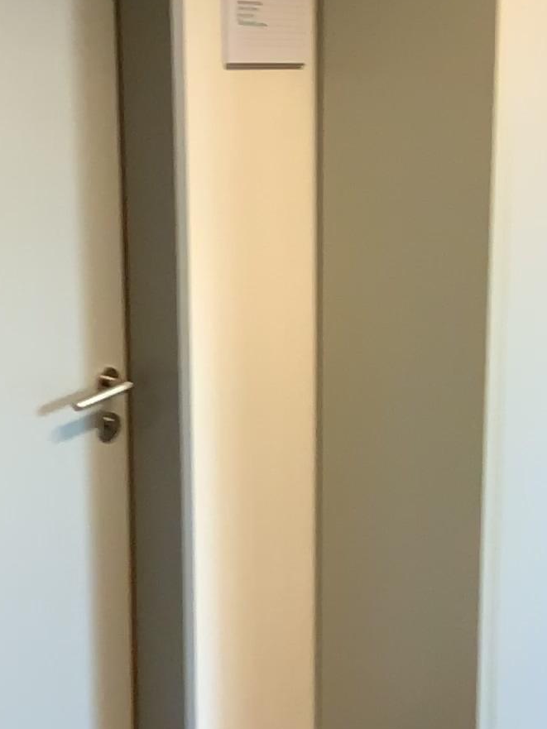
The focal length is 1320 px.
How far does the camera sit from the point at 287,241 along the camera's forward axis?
8.45 feet

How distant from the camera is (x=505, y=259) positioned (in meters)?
2.32

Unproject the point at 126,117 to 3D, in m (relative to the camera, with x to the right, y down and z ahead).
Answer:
(-0.26, -0.44, 2.33)

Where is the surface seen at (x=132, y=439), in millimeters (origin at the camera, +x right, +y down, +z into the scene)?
(-259, 137, 2468)

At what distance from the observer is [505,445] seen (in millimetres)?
2408

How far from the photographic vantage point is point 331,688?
279cm

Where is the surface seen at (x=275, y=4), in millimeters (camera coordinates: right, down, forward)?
(3, -671, 2435)

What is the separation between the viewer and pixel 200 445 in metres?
2.45

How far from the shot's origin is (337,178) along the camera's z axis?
2.52m

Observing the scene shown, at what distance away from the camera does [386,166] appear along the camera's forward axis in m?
2.43

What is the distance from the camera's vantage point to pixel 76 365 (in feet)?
7.80

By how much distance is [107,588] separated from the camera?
2.52 metres
